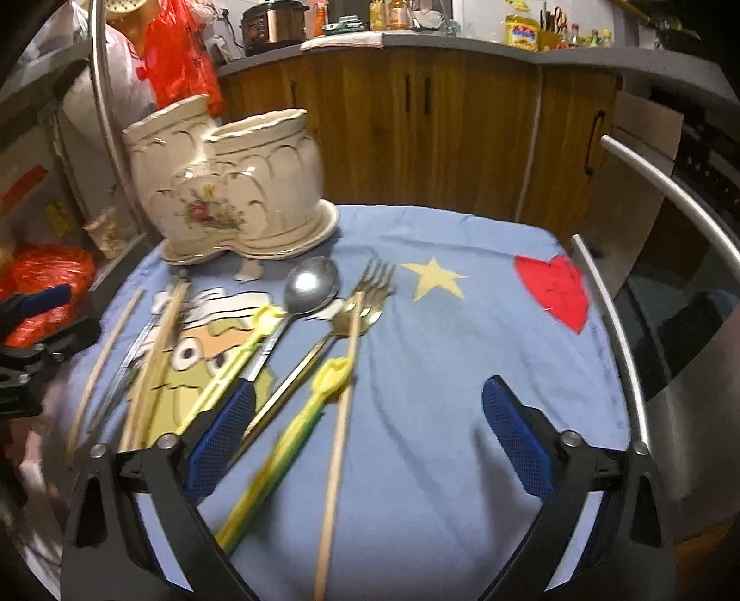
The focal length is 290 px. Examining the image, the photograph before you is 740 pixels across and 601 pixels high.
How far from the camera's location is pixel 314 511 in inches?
4.18

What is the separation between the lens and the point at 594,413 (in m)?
0.122

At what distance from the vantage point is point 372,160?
3.129ft

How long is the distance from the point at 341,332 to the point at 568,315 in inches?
6.58

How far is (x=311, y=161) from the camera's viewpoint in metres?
0.189

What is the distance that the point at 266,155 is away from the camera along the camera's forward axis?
16.2 centimetres

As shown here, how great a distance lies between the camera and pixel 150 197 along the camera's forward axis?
169 mm

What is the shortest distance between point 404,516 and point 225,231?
23.6 centimetres

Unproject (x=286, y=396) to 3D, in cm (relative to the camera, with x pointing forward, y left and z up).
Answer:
(15.1, 4.5, -5.2)

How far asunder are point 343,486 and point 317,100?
1.074 meters

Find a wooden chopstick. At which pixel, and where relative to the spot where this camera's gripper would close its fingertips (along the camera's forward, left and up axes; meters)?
(342, 416), offset (0.009, 0.013, -0.022)

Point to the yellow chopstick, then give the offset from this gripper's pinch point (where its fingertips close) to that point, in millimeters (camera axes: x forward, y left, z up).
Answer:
[287,444], offset (-4, 40, -33)

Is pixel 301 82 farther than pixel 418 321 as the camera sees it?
Yes

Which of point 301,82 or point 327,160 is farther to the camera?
point 327,160

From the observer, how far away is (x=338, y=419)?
0.454 ft

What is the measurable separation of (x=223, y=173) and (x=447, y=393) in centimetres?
20.1

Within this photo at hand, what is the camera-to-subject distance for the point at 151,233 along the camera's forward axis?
428 mm

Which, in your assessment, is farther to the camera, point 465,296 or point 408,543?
point 465,296

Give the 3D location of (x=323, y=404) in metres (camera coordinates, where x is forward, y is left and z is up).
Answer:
(0.144, 0.023, -0.054)
